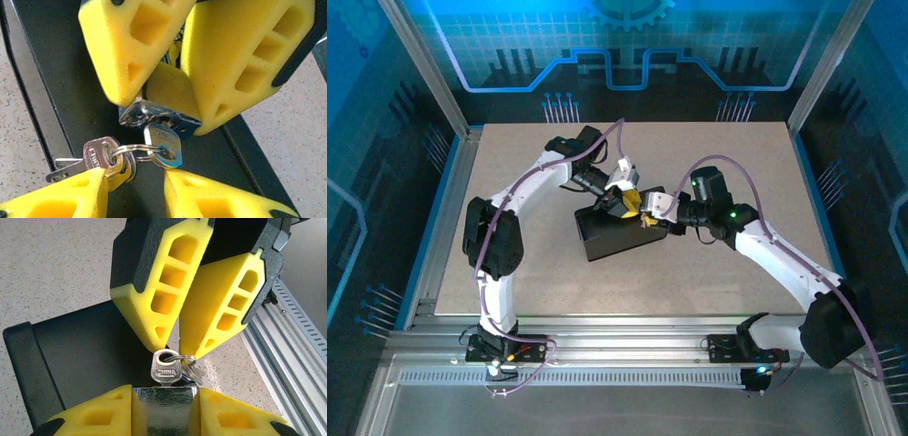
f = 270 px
In the gripper's frame, the key near [161, 139] sits relative to its pointing line, up or down, at 13 millimeters up.
The left/right displacement of the key near [161, 139] relative to the tool tip is 9 millimeters right.
Laterally, the padlock near [158, 115] lies away from the gripper tips by 8 millimeters right.
For the fingertips to be even with the padlock near [158, 115], the arm must advance 10 millimeters.
